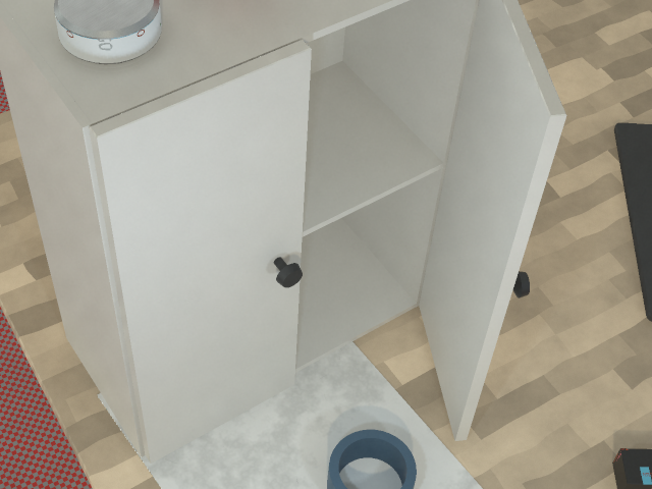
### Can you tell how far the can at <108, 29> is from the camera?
I'd say 85 centimetres.

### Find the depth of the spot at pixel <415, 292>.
About 139 centimetres from the camera.

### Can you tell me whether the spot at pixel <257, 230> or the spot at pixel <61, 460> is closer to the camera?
Closer: the spot at pixel <257, 230>

